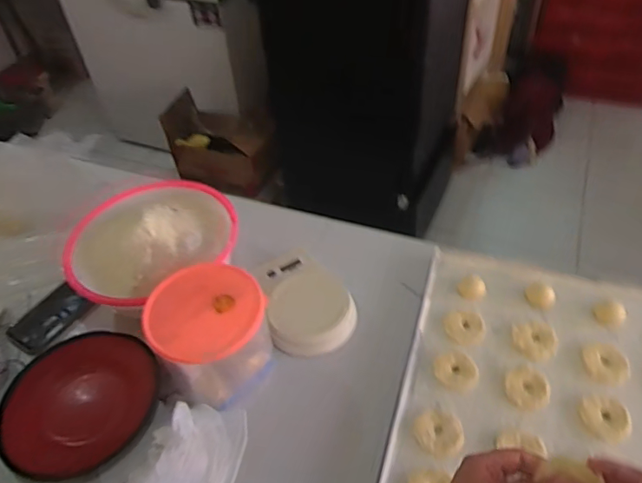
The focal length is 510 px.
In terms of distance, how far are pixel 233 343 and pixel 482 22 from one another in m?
1.886

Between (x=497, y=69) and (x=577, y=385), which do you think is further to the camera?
(x=497, y=69)

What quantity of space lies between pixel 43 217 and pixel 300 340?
0.588 m

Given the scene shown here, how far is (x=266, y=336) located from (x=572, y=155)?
2.004 m

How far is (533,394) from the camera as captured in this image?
2.221 feet

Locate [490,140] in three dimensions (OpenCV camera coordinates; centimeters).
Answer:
(78.1, -46.6, 235.0)

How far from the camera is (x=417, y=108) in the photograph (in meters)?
1.488

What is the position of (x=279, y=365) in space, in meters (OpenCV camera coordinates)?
(-0.059, 0.176, 0.726)

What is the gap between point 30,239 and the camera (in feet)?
3.147

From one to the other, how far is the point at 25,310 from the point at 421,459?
0.687 metres

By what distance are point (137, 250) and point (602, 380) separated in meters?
0.691

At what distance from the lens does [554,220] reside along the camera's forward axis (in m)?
2.050

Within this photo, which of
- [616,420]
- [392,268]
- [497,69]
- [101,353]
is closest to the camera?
[616,420]

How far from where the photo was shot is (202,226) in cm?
82.9

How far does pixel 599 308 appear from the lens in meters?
0.760

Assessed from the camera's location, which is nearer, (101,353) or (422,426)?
(422,426)

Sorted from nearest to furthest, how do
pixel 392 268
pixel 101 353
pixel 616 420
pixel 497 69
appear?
1. pixel 616 420
2. pixel 101 353
3. pixel 392 268
4. pixel 497 69

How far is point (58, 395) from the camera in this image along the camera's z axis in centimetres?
71.5

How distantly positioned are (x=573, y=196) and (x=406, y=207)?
83.9cm

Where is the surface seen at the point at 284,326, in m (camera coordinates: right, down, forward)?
(-0.056, 0.129, 0.777)

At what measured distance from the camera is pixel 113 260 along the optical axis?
0.782m

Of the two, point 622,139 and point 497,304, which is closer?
point 497,304

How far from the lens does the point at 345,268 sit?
0.857m
